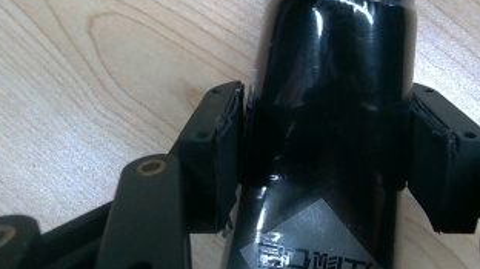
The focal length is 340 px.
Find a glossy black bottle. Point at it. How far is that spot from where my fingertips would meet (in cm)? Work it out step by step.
Where the fingertips would meet: pixel (316, 106), depth ≈ 11.2 cm
Glossy black bottle: pixel (323, 174), depth ≈ 7.4 cm
Ahead = object depth - fingertip depth = 7.4 - 11.2 = -3.8 cm
Right of the fingertips ≈ -0.1 cm
Down from the fingertips ≈ 1.3 cm
Straight-line distance = √(ahead² + right² + down²) = √((-3.8)² + (-0.1)² + 1.3²) = 4.0 cm
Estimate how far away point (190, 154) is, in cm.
6.9
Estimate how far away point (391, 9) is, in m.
0.076
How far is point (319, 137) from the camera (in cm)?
7.5
